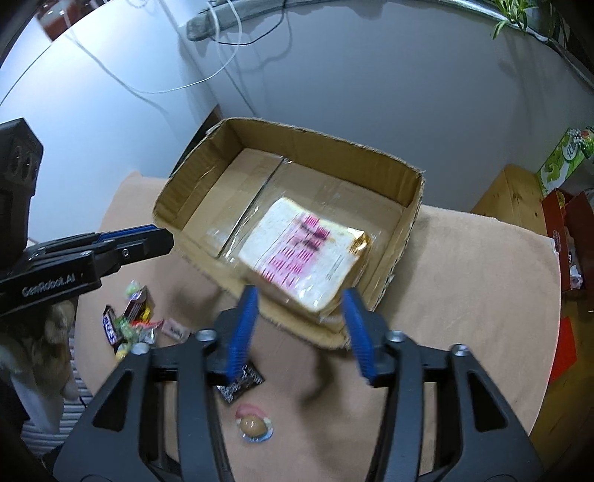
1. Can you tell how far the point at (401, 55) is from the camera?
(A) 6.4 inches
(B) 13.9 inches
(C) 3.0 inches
B
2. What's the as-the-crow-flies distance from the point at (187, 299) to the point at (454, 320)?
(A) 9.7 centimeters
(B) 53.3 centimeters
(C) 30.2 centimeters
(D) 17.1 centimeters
C
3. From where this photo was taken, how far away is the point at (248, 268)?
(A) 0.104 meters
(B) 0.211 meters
B
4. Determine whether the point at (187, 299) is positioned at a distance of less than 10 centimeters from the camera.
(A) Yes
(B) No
B
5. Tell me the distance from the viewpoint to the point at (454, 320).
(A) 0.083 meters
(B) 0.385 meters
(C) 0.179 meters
C
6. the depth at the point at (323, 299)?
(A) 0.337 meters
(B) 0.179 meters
B
